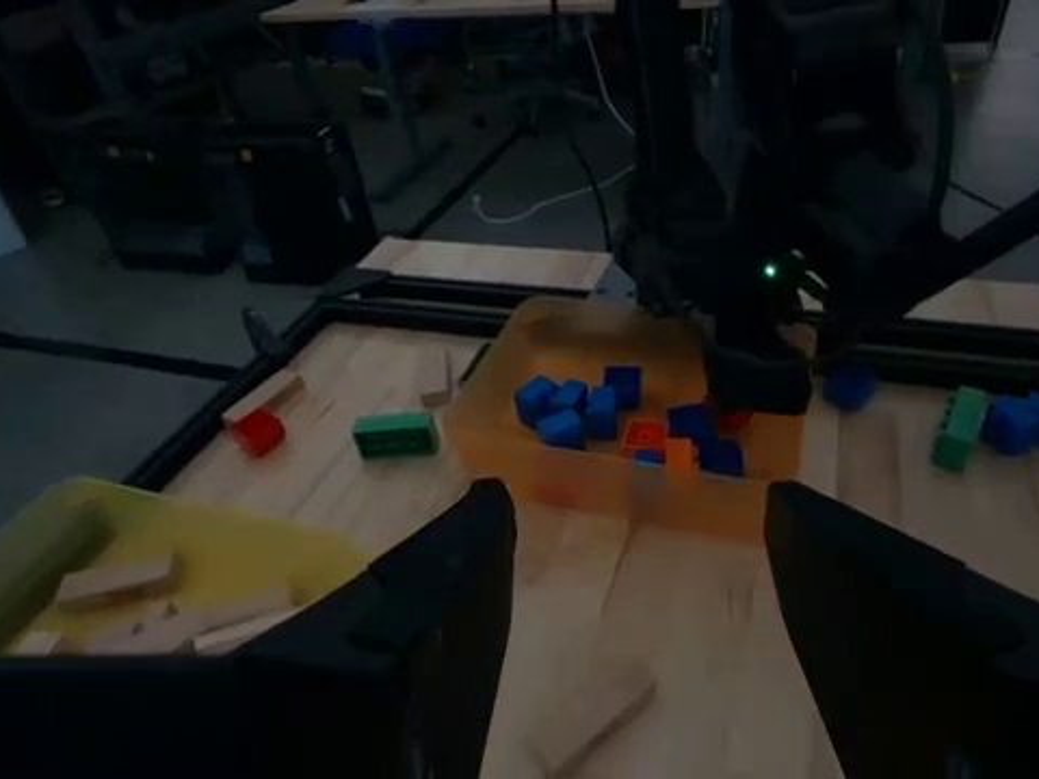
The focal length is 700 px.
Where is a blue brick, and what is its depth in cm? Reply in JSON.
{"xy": [533, 392], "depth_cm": 57.8}
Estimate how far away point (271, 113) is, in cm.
350.3
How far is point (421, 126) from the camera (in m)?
3.765
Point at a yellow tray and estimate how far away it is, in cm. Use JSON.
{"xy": [96, 522], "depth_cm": 51.4}
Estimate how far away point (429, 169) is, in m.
3.316
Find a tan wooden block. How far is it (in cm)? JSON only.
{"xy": [615, 691], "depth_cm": 39.6}
